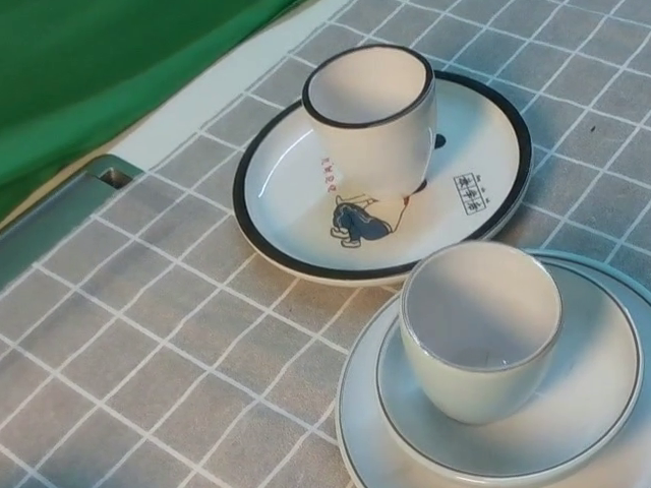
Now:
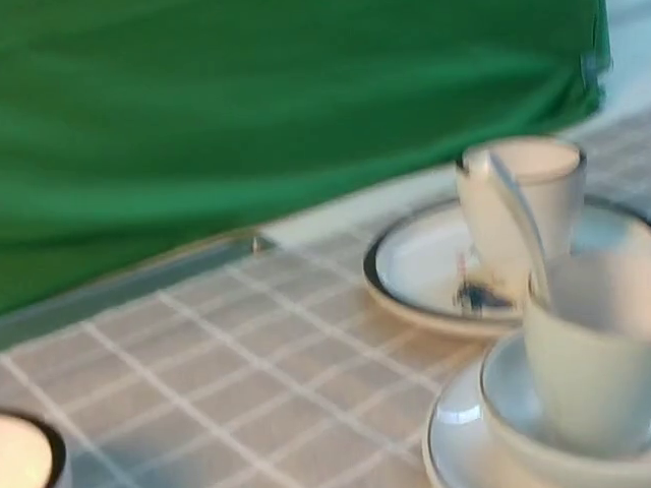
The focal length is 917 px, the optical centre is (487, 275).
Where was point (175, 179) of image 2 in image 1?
[7, 129]
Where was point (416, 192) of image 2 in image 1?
[264, 62]
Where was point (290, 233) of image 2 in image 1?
[145, 153]
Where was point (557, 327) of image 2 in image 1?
[439, 364]
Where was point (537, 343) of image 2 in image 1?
[423, 376]
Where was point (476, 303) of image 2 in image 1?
[352, 231]
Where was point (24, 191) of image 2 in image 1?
out of view
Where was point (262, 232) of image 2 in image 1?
[115, 154]
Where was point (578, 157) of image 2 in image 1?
[423, 74]
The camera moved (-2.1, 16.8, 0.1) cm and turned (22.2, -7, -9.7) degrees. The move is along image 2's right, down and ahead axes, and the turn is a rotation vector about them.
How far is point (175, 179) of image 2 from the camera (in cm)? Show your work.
Match in image 1: (7, 129)
Lens distortion: small
Without the rotation = (7, 129) rotated by (-22.2, 7, 9.7) degrees = (143, 420)
Disparity in y = 420 - 179 = 241 px
Pixels from centre = 420 - 275 = 145 px
Depth = (focal length × move down - pixels from centre × move ahead) / disparity = (917 × 16.8 - 145 × 0.1) / 241 = (15405.6 - 14.5) / 241 = 15391.1 / 241 = 63.9 cm
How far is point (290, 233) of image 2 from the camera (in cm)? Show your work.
Match in image 1: (145, 153)
Lens distortion: small
Without the rotation = (145, 153) rotated by (-22.2, 7, 9.7) degrees = (259, 464)
Disparity in y = 464 - 233 = 231 px
Pixels from centre = 464 - 275 = 189 px
Depth = (focal length × move down - pixels from centre × move ahead) / disparity = (917 × 16.8 - 189 × 0.1) / 231 = (15405.6 - 18.9) / 231 = 15386.7 / 231 = 66.6 cm
